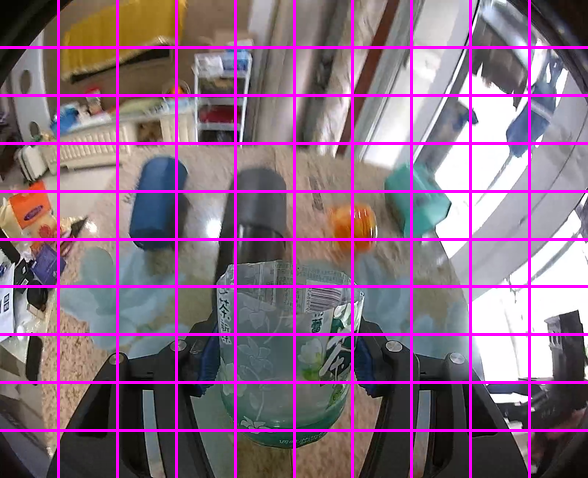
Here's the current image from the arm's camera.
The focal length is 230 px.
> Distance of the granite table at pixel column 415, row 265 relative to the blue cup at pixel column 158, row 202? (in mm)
~382mm
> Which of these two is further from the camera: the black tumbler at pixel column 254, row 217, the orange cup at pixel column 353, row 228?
the orange cup
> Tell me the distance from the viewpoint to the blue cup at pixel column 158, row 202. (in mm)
~233mm
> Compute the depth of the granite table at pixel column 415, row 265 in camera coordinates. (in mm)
~325mm
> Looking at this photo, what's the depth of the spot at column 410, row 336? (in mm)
~250mm
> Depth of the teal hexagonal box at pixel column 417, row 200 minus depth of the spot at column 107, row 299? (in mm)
~95mm
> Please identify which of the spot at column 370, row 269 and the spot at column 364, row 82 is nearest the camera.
the spot at column 370, row 269
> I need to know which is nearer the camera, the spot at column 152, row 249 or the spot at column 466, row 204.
the spot at column 152, row 249
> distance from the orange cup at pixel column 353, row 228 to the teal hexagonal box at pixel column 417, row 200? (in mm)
~130mm
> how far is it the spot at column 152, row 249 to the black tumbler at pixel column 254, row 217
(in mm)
~149mm
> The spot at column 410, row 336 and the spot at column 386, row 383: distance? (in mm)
~239mm
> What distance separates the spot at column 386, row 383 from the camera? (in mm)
~62mm
